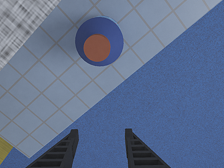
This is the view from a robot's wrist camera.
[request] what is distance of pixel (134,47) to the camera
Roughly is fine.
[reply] The depth is 0.35 meters.
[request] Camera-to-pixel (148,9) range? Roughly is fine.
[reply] Roughly 0.33 meters from the viewpoint.
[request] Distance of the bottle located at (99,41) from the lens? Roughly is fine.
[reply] Roughly 0.21 meters from the viewpoint.
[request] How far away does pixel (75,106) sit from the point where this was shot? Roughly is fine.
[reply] Roughly 0.39 meters from the viewpoint.
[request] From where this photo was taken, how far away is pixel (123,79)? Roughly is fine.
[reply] I'd estimate 0.37 meters.
